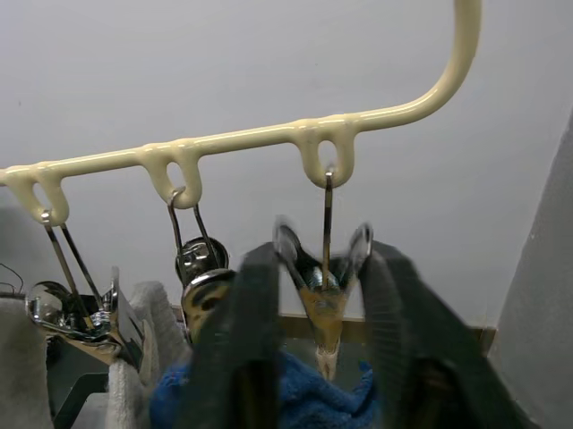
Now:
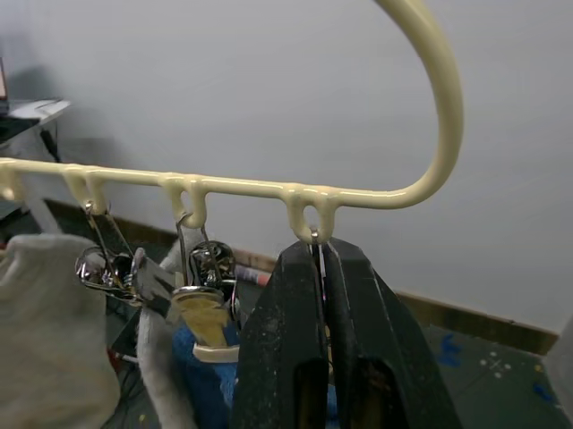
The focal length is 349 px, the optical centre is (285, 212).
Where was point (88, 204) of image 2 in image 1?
moved
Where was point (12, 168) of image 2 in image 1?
out of view
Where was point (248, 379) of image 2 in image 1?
on the gripper
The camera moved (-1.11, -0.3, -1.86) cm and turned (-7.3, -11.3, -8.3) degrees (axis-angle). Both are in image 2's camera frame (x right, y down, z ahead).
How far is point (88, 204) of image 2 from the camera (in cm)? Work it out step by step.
Same point in image 1: it moved, so can't triangulate
Depth ≈ 12.3 cm
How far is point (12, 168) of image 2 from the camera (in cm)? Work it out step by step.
Same point in image 1: out of view, so can't triangulate
Depth ≈ 13.4 cm
